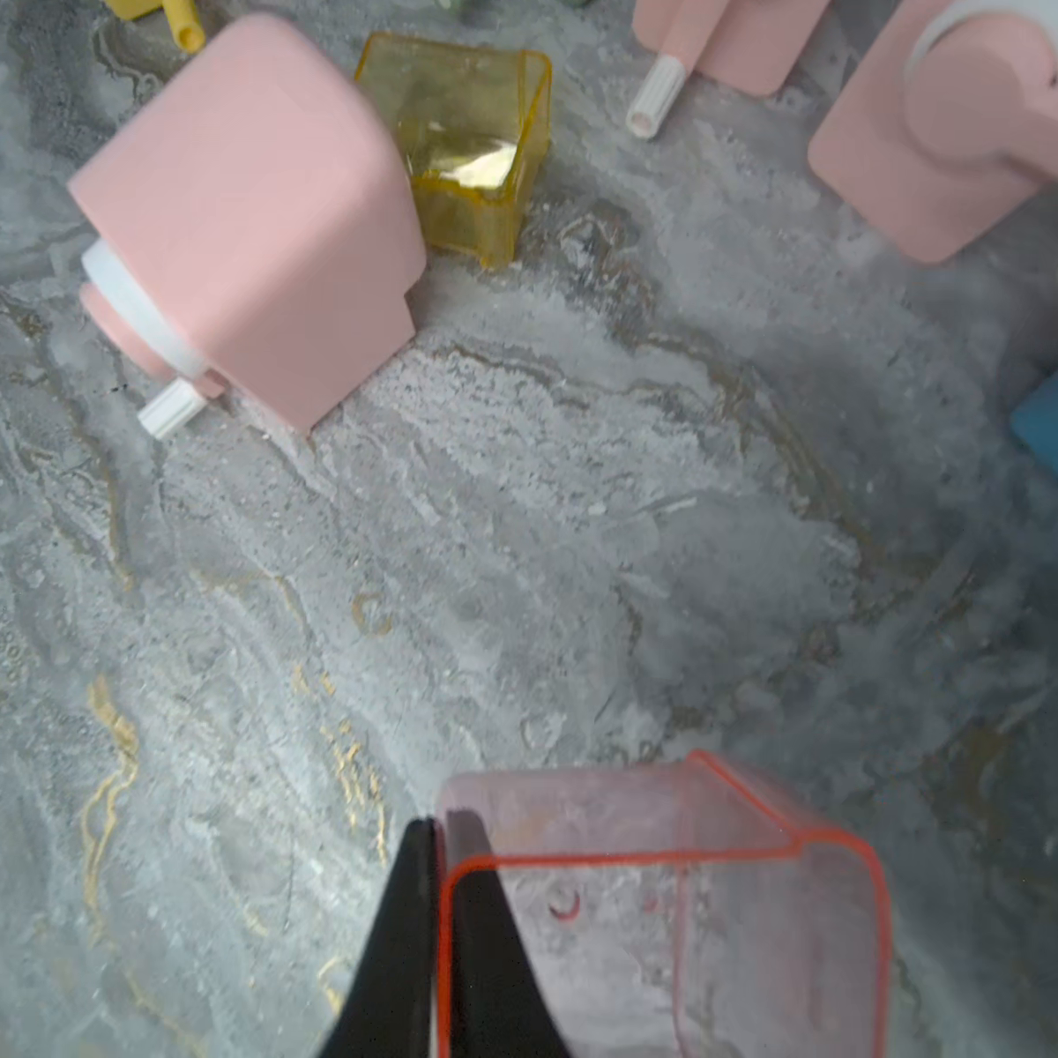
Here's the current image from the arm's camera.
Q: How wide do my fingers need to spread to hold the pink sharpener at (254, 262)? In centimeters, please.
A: ~7.4 centimeters
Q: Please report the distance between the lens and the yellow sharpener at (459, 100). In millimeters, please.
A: ~188 millimeters
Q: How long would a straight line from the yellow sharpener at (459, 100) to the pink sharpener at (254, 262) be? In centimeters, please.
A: ~10.6 centimeters
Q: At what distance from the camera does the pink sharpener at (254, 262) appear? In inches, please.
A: ~4.9 inches
